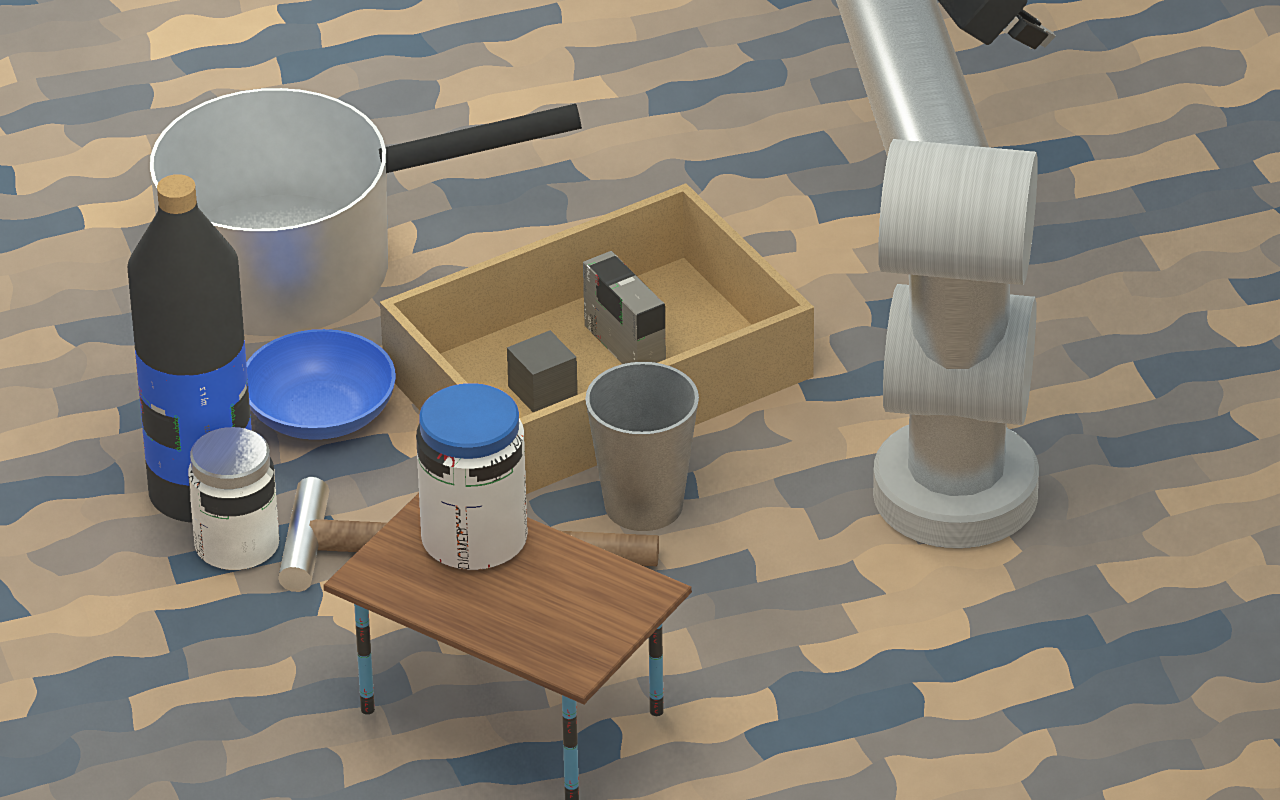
How far into the scene is the cup at (642, 441), counting from the camera? A rough figure will do.
Answer: 4.3 metres
What's the depth of the surface at (612, 402) in this frame? A rough figure will do.
Answer: 4.3 metres
Could you estimate how far the box at (623, 311) is from the camera? A rough figure will do.
Answer: 4.5 metres
What's the range from the camera to the jar at (471, 477)? A rough figure will do.
Answer: 4.1 metres
what depth is the surface at (286, 258) at
A rough figure will do.
Answer: 4.5 metres
What's the camera's distance to the cube at (542, 371)? A rough figure will do.
Answer: 4.4 metres
Tell me if the surface at (931, 426) is nearer to the camera than 3.1 metres.
Answer: no
Does the surface at (293, 143) lie beyond 3.2 metres of the camera?
Answer: yes
